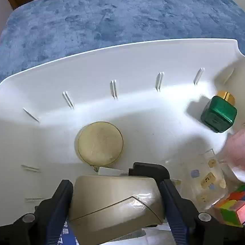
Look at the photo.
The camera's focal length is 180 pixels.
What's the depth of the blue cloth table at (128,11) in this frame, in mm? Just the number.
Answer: 284
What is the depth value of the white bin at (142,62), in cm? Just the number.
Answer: 17.1
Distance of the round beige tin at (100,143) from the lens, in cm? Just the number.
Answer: 19.2
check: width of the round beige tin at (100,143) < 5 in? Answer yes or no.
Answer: Yes.
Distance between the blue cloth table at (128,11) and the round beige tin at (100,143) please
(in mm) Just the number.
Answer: 281
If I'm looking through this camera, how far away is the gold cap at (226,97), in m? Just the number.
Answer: 0.177
